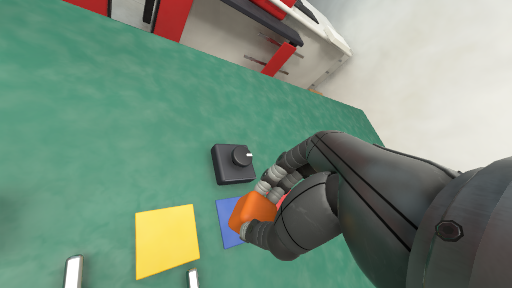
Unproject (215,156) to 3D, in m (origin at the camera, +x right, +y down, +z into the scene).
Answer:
(-0.096, 0.030, 0.444)

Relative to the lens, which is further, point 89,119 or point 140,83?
point 140,83

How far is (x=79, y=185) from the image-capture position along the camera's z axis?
0.30 meters

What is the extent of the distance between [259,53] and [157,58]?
4.739 feet

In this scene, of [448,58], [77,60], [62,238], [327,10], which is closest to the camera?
[62,238]

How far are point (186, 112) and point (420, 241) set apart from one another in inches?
20.08

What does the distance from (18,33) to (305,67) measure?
2.15 metres

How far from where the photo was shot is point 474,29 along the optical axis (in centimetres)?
161.8

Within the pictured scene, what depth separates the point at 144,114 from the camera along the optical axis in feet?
1.38

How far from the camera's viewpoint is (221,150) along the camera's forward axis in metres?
0.45

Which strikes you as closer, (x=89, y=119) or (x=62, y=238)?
(x=62, y=238)

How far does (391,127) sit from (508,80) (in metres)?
0.83

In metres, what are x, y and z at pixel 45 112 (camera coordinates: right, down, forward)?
(-0.360, -0.054, 0.320)

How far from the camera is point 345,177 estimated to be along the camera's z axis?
67 millimetres

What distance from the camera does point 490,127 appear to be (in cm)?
152.8

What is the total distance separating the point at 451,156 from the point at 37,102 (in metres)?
2.55

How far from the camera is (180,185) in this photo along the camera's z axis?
1.279 feet

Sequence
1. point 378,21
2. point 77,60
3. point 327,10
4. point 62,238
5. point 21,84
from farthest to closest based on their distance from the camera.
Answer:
point 327,10, point 378,21, point 77,60, point 21,84, point 62,238

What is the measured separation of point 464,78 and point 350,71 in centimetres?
106.1

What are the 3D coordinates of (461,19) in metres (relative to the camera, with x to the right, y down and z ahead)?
(1.848, -1.119, 1.681)

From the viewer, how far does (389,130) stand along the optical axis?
81.65 inches

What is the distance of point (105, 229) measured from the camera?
0.957 feet

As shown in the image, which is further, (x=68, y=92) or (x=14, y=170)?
(x=68, y=92)
